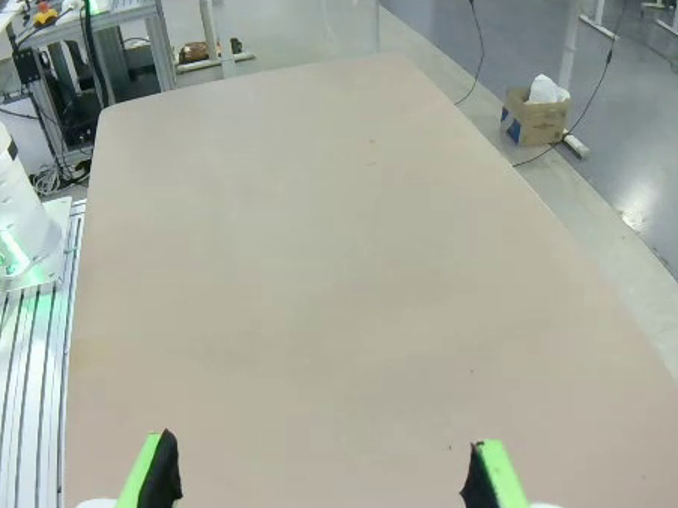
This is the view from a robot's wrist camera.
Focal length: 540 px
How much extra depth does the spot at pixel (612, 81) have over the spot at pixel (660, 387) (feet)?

8.3 feet

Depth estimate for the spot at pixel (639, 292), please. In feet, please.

5.7 feet

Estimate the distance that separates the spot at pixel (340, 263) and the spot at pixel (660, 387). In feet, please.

1.2 feet

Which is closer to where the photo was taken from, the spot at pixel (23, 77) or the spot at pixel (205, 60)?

The spot at pixel (23, 77)

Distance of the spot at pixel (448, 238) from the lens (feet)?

2.1 feet

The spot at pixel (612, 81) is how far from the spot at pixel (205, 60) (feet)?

8.5 feet

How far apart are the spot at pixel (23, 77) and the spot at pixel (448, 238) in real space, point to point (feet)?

7.3 feet

